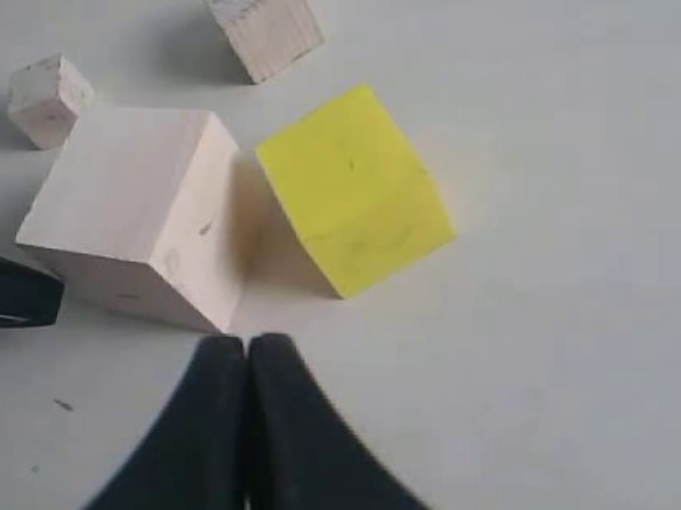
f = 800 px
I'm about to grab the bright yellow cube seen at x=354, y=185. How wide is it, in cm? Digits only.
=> 6.0
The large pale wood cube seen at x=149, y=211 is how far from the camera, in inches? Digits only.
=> 13.9
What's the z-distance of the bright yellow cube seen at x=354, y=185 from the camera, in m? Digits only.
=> 0.342
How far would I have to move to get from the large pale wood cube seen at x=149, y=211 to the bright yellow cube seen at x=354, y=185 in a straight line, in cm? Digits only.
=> 9.0
